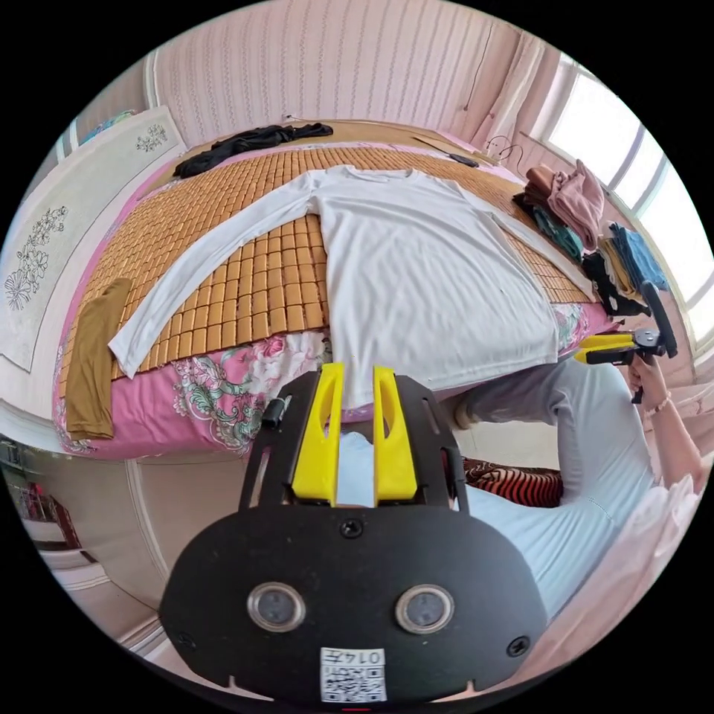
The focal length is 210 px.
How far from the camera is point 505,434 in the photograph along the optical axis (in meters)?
0.829

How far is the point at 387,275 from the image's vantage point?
0.942 feet

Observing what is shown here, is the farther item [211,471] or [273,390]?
[211,471]

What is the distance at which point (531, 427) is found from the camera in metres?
0.867

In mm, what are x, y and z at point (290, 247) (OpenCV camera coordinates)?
(-115, -189, 296)

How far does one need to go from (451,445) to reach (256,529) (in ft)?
0.240

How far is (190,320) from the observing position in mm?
241

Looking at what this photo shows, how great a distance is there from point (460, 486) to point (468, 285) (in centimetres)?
32.6

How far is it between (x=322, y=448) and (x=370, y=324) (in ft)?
0.666

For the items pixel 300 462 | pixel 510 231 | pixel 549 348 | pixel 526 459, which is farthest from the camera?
pixel 526 459

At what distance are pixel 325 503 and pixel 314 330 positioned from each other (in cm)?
22.1

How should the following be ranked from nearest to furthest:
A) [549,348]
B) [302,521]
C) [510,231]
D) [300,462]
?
[302,521] < [300,462] < [549,348] < [510,231]

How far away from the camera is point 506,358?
28.5 cm

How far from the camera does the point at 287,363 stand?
238 mm

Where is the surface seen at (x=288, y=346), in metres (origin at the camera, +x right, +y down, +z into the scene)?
(-0.088, -0.023, 0.244)

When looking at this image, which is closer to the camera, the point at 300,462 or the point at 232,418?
the point at 300,462

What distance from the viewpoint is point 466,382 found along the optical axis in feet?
0.888

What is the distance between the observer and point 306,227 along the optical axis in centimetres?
31.7

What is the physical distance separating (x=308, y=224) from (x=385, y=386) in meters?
0.360

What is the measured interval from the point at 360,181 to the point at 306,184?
13.2 centimetres

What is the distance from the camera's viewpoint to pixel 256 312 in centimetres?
25.4

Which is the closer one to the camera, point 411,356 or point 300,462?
point 300,462

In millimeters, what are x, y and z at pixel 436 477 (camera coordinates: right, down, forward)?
(26, 39, 63)
